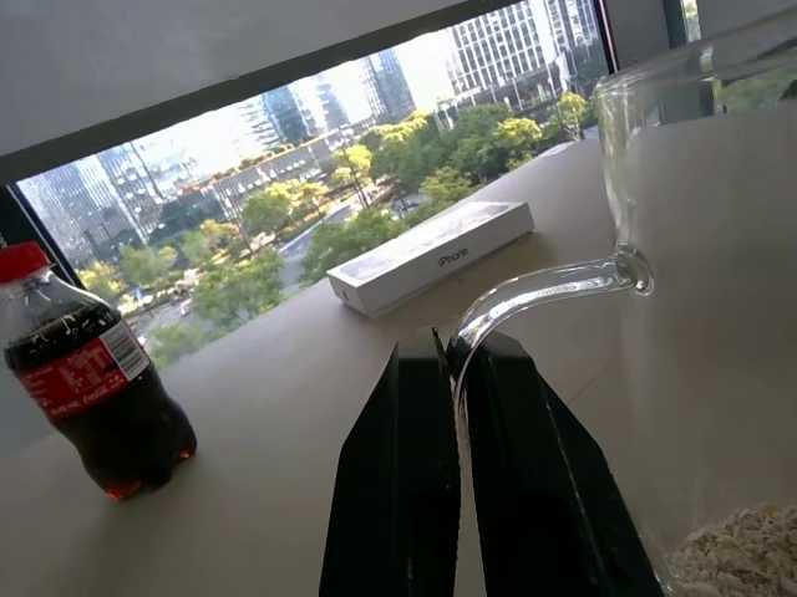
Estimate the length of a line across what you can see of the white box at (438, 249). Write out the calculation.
Physical size ~ 19.2 cm
Edges: (341, 300), (526, 204)
Size in pixels = sqrt((526 - 341)**2 + (300 - 204)**2) = 208 px
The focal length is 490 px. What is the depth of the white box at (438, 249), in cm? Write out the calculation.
Distance from the camera = focal length * physical size / size in pixels = 490 * 19.2 / 208 = 45.2 cm
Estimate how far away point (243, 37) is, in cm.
54.8
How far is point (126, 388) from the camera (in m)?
0.269
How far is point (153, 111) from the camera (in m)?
0.500
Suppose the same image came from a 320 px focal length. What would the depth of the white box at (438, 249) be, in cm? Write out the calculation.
Distance from the camera = focal length * physical size / size in pixels = 320 * 19.2 / 208 = 29.5 cm
